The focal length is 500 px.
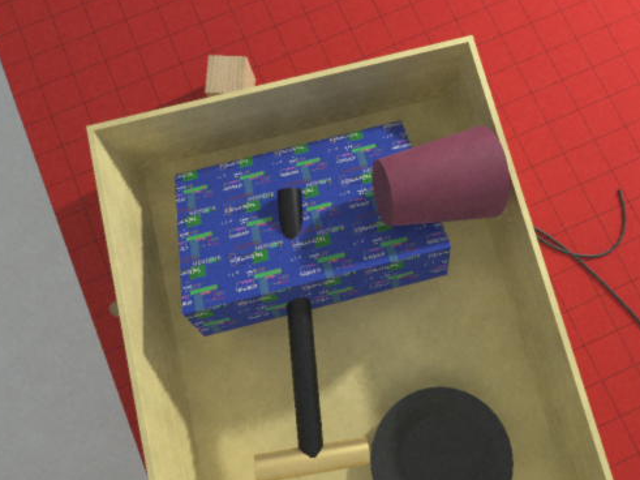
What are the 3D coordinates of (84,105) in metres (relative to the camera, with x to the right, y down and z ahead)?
(-0.295, -0.169, 0.659)

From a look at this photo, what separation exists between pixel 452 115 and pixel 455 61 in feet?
0.28

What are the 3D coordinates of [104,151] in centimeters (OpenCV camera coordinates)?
(-21.9, -9.0, 53.4)

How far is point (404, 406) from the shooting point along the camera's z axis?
21.31 inches

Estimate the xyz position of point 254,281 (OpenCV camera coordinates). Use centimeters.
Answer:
(-6.1, 3.9, 48.3)

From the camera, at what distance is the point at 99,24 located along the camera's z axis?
679 millimetres

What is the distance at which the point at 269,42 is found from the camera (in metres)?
0.66

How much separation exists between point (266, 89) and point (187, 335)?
0.957ft

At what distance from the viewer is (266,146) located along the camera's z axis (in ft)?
2.06

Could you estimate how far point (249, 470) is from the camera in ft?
1.83

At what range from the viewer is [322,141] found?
1.855ft

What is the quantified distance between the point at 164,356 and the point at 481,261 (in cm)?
37.2

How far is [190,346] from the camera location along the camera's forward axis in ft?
1.93

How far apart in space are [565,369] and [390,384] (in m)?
0.19

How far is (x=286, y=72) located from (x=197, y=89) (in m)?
0.11

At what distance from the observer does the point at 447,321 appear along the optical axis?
0.57 metres

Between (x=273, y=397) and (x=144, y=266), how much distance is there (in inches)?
7.98

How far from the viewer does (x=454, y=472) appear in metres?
0.54
